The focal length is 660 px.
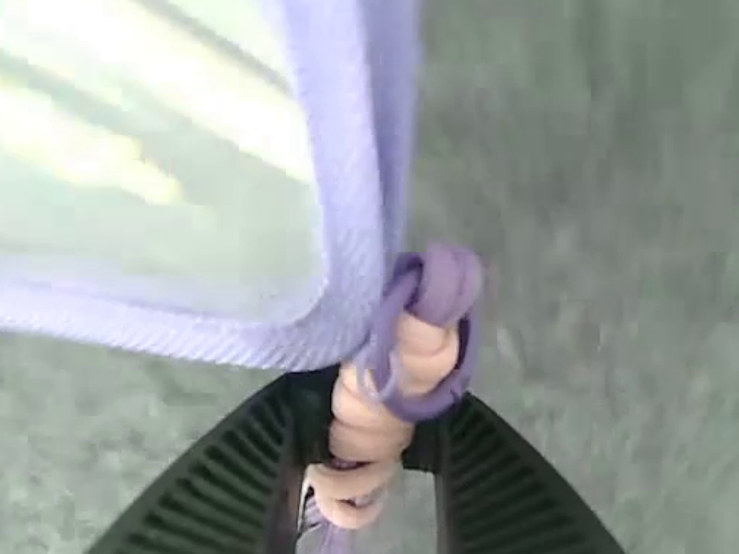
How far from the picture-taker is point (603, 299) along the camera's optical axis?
17.7 cm

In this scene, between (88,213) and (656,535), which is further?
(656,535)

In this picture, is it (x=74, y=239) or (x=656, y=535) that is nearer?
(x=74, y=239)

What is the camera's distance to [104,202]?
0.551 ft

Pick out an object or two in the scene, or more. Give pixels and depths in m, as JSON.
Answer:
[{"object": "grey felt", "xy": [667, 217], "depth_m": 0.170}]

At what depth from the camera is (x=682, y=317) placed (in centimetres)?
17.6

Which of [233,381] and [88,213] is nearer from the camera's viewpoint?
[88,213]

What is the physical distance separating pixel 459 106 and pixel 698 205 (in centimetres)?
6.8

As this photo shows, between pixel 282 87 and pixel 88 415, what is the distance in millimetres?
109

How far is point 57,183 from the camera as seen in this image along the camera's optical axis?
0.552 ft

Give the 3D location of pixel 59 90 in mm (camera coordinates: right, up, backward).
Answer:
(-73, 44, -163)

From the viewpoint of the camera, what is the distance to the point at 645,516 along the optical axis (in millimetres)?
189

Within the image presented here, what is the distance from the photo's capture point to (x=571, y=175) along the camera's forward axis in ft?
0.56

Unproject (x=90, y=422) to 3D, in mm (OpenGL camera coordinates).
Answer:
(-79, -41, -194)

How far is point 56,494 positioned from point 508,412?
0.13m

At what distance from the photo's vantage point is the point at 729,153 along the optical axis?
0.541 feet

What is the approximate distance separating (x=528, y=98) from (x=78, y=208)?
11.5 cm

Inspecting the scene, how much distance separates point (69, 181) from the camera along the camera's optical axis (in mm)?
168
